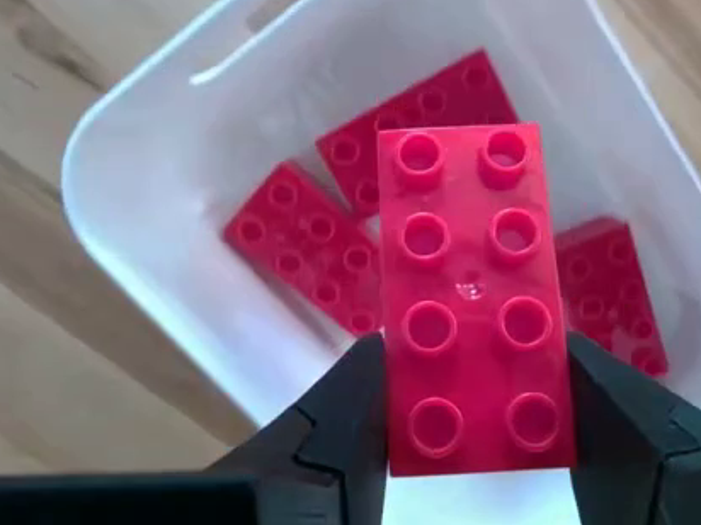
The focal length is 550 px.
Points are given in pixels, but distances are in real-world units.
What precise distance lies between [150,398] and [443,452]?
175 millimetres

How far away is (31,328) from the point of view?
0.224 m

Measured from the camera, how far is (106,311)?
222 millimetres

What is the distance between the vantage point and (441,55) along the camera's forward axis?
19.8 centimetres

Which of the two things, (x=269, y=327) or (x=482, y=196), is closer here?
(x=482, y=196)

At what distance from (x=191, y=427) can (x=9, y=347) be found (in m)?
0.074

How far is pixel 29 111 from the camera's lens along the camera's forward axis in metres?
0.205

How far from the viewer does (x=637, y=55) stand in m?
0.197

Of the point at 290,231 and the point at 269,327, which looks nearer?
the point at 290,231

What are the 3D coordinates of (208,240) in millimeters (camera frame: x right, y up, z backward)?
(-51, 8, -208)

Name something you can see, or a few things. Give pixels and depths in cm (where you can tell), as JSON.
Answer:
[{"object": "white tray", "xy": [169, 136]}, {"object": "red block", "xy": [468, 299], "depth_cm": 9.4}]

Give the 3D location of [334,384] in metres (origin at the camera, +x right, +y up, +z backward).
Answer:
(-0.002, -0.018, -0.083)

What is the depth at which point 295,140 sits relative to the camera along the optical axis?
205 millimetres

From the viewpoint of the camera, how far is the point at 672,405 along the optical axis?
6.9 cm

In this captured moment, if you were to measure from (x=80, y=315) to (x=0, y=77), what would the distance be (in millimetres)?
88

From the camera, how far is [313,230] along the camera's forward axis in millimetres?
193

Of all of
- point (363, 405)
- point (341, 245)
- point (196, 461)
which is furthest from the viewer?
point (196, 461)
